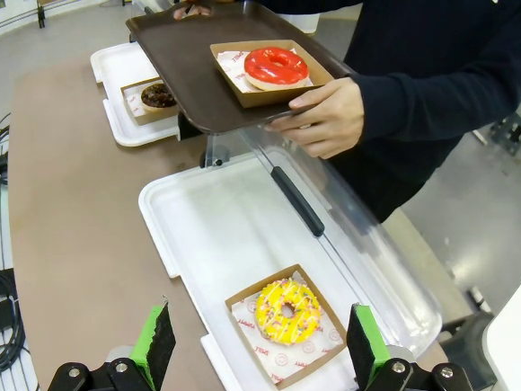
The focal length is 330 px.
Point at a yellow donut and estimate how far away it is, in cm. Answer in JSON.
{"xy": [280, 328], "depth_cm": 42.6}
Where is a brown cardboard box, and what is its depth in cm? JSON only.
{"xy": [316, 72], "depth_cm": 44.1}
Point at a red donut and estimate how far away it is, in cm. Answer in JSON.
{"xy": [274, 67], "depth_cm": 40.4}
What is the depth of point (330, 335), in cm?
44.5
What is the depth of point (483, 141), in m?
2.503
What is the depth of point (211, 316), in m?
0.445
